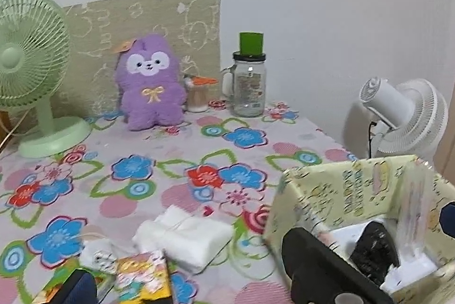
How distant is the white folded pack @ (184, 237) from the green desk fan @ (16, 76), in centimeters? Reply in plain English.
The segment joining the green desk fan and the white folded pack has a length of 38.6 centimetres.
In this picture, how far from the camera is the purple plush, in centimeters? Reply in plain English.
The camera sees the purple plush at a depth of 55.3 centimetres.
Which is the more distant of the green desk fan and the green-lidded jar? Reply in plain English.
In this photo, of the green desk fan and the green-lidded jar, the more distant one is the green-lidded jar.
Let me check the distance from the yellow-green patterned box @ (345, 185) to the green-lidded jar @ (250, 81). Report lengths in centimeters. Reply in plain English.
The real-world distance between the yellow-green patterned box and the green-lidded jar is approximately 38.2 centimetres.
